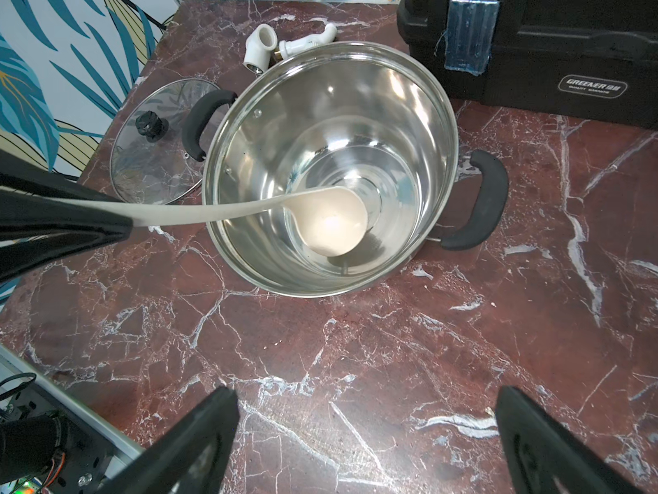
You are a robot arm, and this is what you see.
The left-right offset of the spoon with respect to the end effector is 42 mm to the left.
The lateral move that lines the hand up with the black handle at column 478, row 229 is 87 mm to the right.
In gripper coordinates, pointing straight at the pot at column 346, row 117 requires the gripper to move up.
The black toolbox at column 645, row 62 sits 360 mm from the gripper's fingertips.
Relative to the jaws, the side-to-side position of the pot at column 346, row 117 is 24 mm to the left.
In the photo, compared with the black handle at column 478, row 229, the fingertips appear lower.
